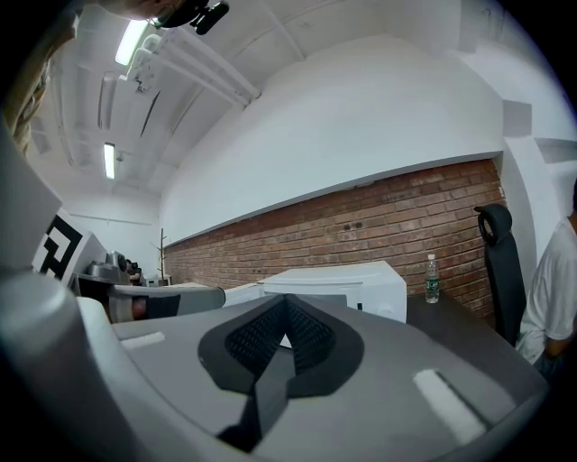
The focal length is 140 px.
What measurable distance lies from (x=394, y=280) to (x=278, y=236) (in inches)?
32.85

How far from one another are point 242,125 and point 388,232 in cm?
161.6

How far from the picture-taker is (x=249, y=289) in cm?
40.7

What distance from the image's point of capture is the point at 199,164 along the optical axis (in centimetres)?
164.8

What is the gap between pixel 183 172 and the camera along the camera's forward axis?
204.5cm

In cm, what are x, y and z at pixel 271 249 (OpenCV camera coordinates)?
(-13.1, 16.1, 103.9)

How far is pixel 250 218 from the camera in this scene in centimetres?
118.8

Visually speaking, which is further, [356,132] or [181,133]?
[181,133]

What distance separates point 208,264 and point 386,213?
1.850 meters

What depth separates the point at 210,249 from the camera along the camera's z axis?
1.521 metres

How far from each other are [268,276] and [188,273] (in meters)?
1.744

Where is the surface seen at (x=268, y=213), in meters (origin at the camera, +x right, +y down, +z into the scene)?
(-0.166, -0.123, 1.081)

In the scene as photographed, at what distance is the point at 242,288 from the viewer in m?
0.392

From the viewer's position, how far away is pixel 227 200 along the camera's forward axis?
1176mm

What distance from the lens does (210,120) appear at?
62.32 inches

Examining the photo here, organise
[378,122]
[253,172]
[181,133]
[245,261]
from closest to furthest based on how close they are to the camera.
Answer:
[378,122]
[253,172]
[245,261]
[181,133]

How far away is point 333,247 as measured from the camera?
80.5 cm

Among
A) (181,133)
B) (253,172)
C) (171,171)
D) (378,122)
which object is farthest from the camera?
(171,171)

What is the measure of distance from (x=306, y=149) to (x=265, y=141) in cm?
41.7

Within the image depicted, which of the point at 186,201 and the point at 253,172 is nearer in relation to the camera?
the point at 253,172

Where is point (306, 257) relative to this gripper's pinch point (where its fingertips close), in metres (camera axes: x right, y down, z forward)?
(0.122, 0.140, 0.784)

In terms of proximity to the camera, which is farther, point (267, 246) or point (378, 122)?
point (267, 246)

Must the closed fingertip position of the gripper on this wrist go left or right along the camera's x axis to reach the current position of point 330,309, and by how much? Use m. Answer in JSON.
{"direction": "right", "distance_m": 0.035}

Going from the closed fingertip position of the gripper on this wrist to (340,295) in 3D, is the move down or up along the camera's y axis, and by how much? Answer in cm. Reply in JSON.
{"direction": "down", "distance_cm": 12.3}

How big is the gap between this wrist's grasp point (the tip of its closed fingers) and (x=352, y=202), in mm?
788

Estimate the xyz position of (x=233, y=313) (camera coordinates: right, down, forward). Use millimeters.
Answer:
(-34, 53, 74)

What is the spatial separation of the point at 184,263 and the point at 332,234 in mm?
2488
